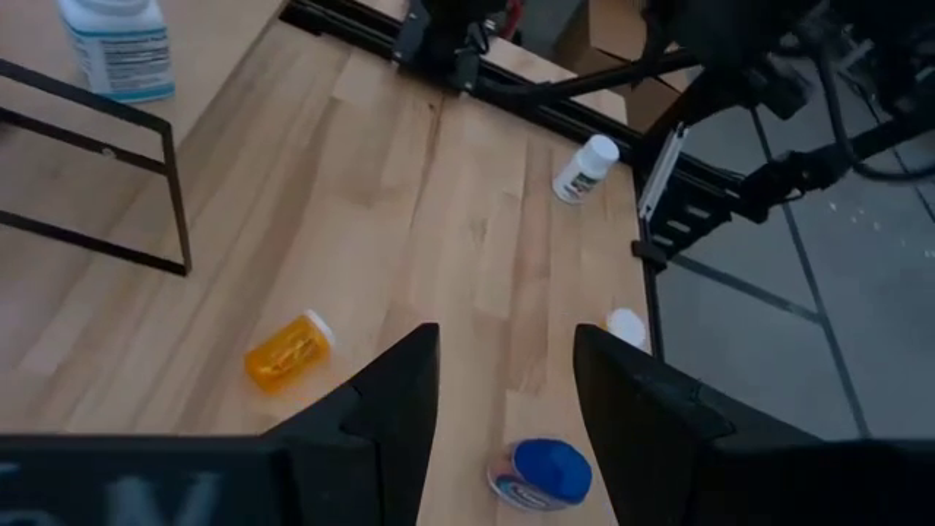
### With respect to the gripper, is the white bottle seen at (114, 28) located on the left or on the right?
left

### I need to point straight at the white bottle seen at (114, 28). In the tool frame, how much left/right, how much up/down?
219 millimeters left and 93 millimeters up

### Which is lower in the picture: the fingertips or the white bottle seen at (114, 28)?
the fingertips

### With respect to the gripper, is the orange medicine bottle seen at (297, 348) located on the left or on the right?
left

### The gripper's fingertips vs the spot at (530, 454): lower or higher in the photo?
higher

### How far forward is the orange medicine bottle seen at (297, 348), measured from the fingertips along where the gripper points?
approximately 254 millimeters

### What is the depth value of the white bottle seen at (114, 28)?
approximately 274 millimeters

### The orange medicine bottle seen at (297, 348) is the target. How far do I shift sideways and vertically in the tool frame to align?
157 millimeters left and 144 millimeters down

